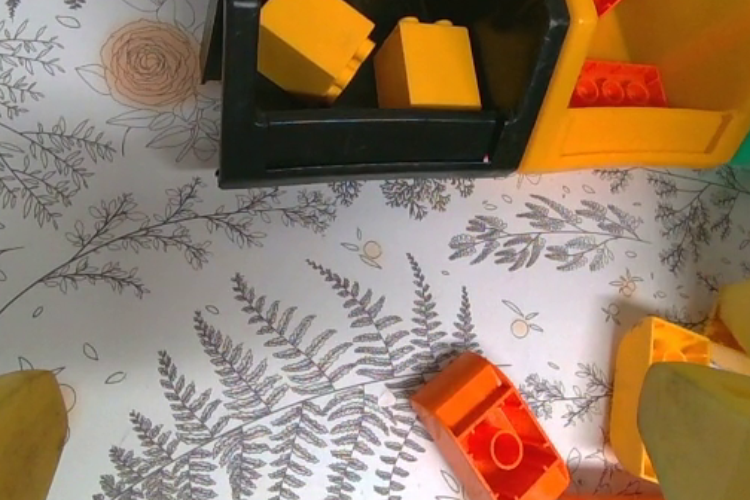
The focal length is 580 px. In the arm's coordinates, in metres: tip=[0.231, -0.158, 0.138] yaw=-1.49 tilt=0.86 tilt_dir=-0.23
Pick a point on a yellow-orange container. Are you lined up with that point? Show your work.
Yellow-orange container: pixel (633, 136)
Where the gripper would land if lowered vertically: (232, 395)
Error right in the image ≈ 0.161 m
Error up in the image ≈ 0.102 m
Image right, in the arm's axes = (cos(yaw), sin(yaw)) = (cos(-1.49), sin(-1.49)) = (0.081, -0.997)
Image up, in the arm's axes = (-sin(yaw), cos(yaw)) = (0.997, 0.081)
Move = error right · image right + error up · image up = 0.161 · (0.081, -0.997) + 0.102 · (0.997, 0.081) = (0.115, -0.152) m
New position = tip + move = (0.231, -0.158) + (0.115, -0.152) = (0.346, -0.310) m
Length of the move = √(0.115² + (-0.152)²) = 0.191 m
Lined up (within 0.02 m)? 0.191 ≥ 0.02, so no
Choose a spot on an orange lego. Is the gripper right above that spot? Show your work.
Orange lego: pixel (499, 441)
Where the gripper would land if lowered vertically: (232, 395)
Error right in the image ≈ 0.094 m
Error up in the image ≈ -0.017 m
Image right, in the arm's axes = (cos(yaw), sin(yaw)) = (cos(-1.49), sin(-1.49)) = (0.081, -0.997)
Image up, in the arm's axes = (-sin(yaw), cos(yaw)) = (0.997, 0.081)
Move = error right · image right + error up · image up = 0.094 · (0.081, -0.997) + (-0.017) · (0.997, 0.081) = (-0.009, -0.095) m
New position = tip + move = (0.231, -0.158) + (-0.009, -0.095) = (0.222, -0.253) m
Length of the move = √((-0.009)² + (-0.095)²) = 0.095 m
Lined up (within 0.02 m)? 0.095 ≥ 0.02, so no
